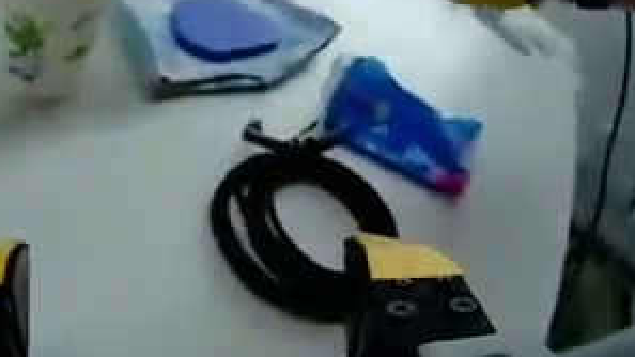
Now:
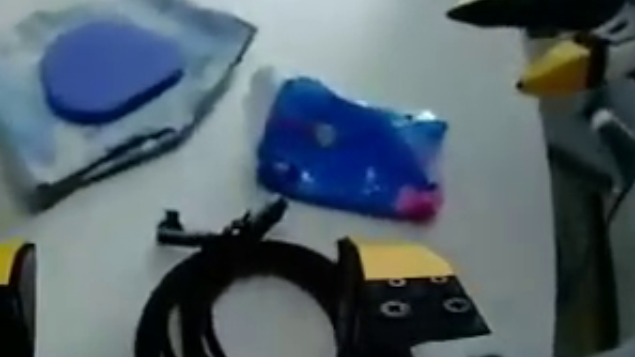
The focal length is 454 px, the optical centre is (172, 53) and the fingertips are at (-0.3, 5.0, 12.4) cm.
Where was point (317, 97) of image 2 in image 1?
[380, 78]
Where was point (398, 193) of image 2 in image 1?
[433, 169]
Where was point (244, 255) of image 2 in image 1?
[304, 166]
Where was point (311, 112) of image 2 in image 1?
[373, 90]
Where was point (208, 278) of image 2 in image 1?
[273, 175]
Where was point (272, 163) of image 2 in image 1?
[336, 119]
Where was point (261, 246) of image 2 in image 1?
[319, 161]
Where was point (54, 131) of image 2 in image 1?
[176, 53]
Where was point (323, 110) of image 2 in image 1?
[384, 90]
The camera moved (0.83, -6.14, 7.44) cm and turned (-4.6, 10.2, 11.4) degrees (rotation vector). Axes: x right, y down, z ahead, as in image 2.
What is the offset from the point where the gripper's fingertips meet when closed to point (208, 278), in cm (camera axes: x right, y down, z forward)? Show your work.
Same point in image 1: (273, 175)
Lens distortion: too large to triangulate
Depth ≈ 18.3 cm
Right of the camera ≈ 1.6 cm
Down from the camera ≈ 10.0 cm
Offset = (right, down, depth) − fingertips = (1.6, 10.0, 18.3) − (-0.3, 5.0, 12.4) = (1.9, 5.0, 5.9) cm
Between the fingers? no
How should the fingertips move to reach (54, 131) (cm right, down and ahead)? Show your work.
Same point in image 1: (176, 53)
Lens distortion: small
With the camera's turn undone = (176, 53) rotated by (4.6, -10.2, -11.4) degrees = (91, 24)
Disparity in y = 24 − 131 = -107 px
Pixels from centre = 24 − 53 = -29 px
Depth = (focal length × move down − pixels from centre × move ahead) ÷ disparity = (454 × (-6.14) − (-29) × 7.44) ÷ (-107) = (-2787.56 − (-215.76)) ÷ (-107) = -2571.8 ÷ (-107) = 24.0 cm
Right of the camera ≈ -6.4 cm
Down from the camera ≈ 4.3 cm
Offset = (right, down, depth) − fingertips = (-6.4, 4.3, 24.0) − (-0.3, 5.0, 12.4) = (-6.1, -0.7, 11.6) cm
Between the fingers? no
